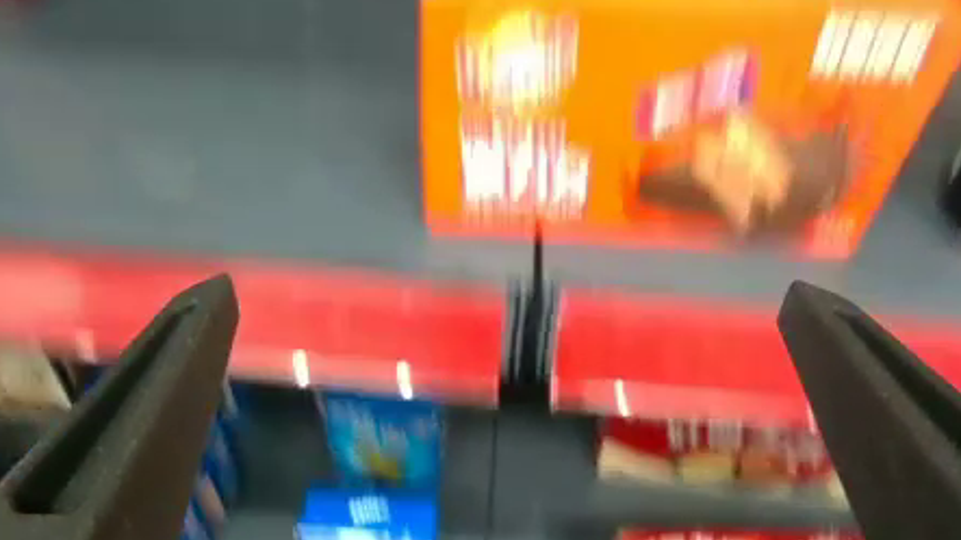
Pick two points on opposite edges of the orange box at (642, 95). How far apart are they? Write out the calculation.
True size ≈ 15.2 cm
Opposite edges: (421, 95), (940, 95)
Size in pixels = 940 − 421 = 519 px
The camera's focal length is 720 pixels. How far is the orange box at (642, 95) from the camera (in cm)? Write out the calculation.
Depth = focal length × true size / size in pixels = 720 × 15.2 / 519 = 21.1 cm
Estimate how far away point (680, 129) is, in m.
0.22
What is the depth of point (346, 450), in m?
0.54
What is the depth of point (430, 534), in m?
0.44
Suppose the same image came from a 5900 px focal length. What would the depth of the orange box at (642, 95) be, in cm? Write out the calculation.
Depth = focal length × true size / size in pixels = 5900 × 15.2 / 519 = 172.8 cm
